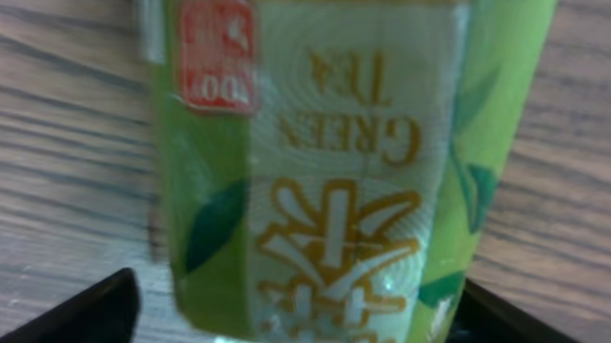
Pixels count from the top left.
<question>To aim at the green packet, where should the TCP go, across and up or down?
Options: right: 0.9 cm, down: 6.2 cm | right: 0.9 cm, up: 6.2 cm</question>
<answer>right: 0.9 cm, up: 6.2 cm</answer>
